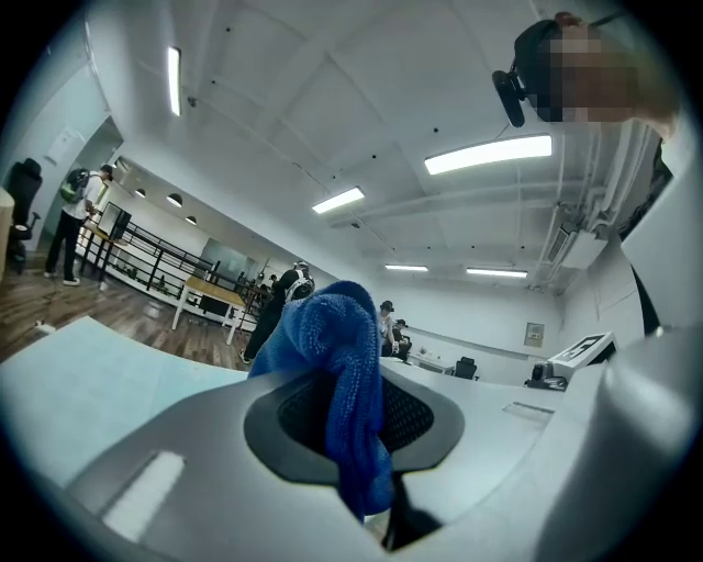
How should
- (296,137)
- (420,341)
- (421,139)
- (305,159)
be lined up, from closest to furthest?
1. (421,139)
2. (296,137)
3. (305,159)
4. (420,341)

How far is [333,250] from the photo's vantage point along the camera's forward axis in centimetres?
483.7

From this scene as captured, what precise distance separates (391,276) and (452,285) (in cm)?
214.7

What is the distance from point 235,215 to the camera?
2.977 m

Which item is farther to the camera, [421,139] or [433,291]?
[433,291]

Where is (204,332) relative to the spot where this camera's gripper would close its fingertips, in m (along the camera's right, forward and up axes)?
(-2.436, 2.062, -0.859)

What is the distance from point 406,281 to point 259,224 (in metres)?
4.671

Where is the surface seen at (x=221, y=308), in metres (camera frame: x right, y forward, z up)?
(-2.869, 3.118, -0.700)

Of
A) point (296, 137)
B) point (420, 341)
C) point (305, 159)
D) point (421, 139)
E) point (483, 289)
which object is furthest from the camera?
point (420, 341)

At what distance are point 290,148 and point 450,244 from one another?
3.949 meters

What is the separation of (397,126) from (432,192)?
122.2 cm

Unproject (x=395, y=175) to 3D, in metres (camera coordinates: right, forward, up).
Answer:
(0.783, 2.511, 1.759)

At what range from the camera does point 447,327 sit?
13.598 ft

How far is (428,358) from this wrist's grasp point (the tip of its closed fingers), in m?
4.946

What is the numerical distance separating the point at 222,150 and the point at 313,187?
7.272ft

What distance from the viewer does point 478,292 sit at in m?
3.862

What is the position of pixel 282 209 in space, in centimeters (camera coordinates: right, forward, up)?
(-162.7, 368.0, 166.6)

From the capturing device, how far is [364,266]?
578.2cm

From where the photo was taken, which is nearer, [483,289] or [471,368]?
[471,368]

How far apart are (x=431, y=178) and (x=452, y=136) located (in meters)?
0.753

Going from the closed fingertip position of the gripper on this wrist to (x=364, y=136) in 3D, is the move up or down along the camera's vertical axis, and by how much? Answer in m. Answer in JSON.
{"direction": "up", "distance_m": 2.208}

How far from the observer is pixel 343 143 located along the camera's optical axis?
89.75 inches

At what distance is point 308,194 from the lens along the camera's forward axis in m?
3.779

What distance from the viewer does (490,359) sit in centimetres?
313.3

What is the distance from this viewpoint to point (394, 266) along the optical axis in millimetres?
4474

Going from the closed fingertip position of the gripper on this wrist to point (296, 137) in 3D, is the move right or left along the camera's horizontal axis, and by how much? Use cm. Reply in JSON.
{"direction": "left", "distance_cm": 97.8}

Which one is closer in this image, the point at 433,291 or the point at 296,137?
the point at 296,137
